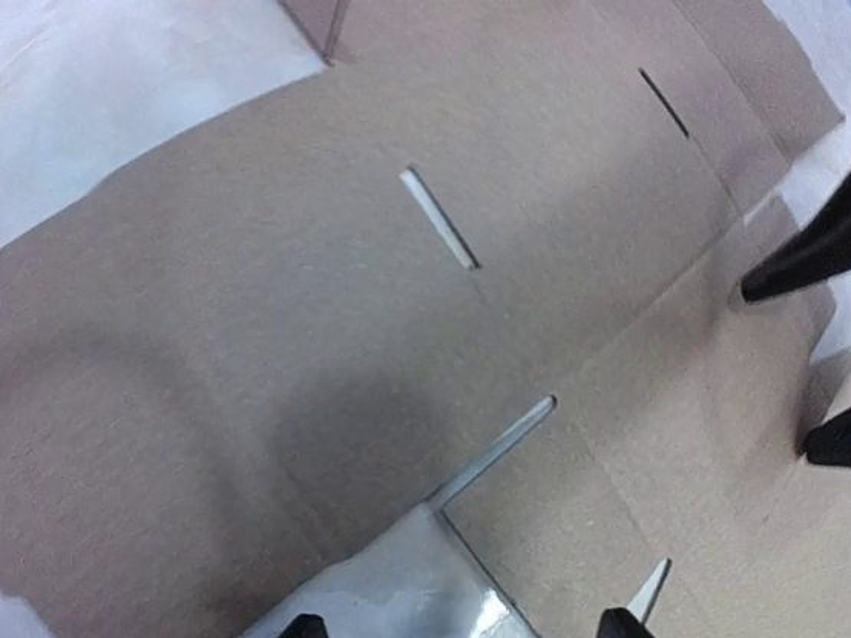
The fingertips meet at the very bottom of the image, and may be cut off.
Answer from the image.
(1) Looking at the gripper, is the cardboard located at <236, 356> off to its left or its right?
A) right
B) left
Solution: B
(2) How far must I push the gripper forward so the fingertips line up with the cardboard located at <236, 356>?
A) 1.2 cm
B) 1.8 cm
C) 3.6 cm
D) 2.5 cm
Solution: C
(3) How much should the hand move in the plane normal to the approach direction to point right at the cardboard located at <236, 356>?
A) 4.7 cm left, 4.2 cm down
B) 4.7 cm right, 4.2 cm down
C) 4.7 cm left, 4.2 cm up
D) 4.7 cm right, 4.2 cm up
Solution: C
